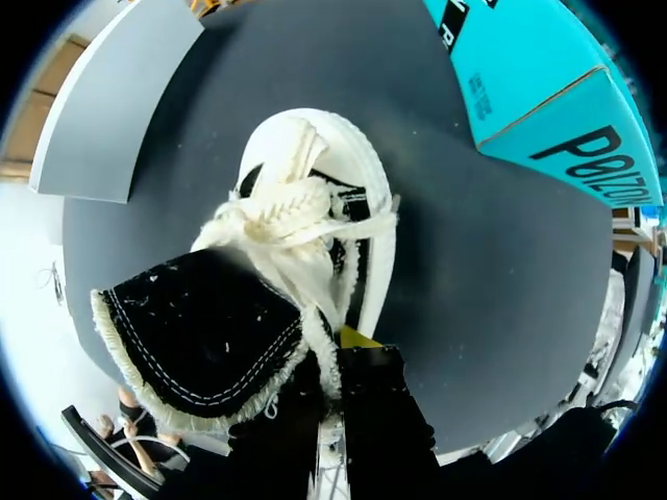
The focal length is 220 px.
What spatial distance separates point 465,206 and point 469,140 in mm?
65

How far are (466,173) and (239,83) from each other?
0.237m

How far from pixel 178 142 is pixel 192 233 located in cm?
10.5

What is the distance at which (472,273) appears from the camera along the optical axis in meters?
0.163

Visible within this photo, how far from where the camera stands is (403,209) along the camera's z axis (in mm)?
164

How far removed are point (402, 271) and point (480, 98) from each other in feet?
0.548

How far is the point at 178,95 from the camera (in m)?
0.170

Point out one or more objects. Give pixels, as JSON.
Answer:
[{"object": "knotted white laces", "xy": [282, 214]}, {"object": "black tongue", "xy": [199, 333]}]

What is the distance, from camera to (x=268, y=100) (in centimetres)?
16.6

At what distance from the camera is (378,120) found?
16.1 cm

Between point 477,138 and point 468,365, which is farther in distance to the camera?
point 468,365

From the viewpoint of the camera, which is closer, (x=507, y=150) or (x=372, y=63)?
(x=507, y=150)

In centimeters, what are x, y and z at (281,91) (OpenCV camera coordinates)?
(-4.9, -14.6, 16.5)

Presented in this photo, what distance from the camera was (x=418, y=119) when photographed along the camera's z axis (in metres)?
0.159

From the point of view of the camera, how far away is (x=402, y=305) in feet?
0.550

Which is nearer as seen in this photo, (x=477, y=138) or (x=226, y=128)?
(x=477, y=138)

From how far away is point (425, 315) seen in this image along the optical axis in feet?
0.547

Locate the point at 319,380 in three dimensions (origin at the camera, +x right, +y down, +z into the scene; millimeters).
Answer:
(-6, 50, 72)
